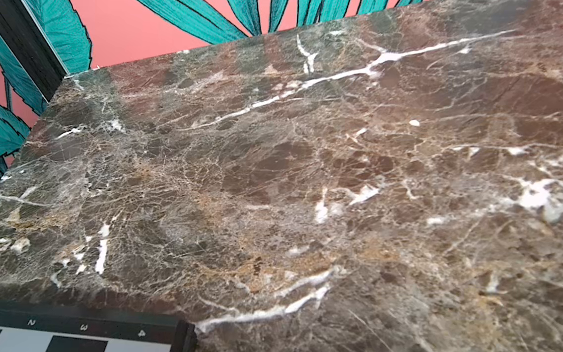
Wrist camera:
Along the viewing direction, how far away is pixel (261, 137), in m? It's roughly 0.265 metres from the lens.
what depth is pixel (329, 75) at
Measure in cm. Its depth is about 30.5 centimetres.
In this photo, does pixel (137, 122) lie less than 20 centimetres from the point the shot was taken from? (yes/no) No.
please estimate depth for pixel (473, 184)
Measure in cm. The depth is 21.0 centimetres.
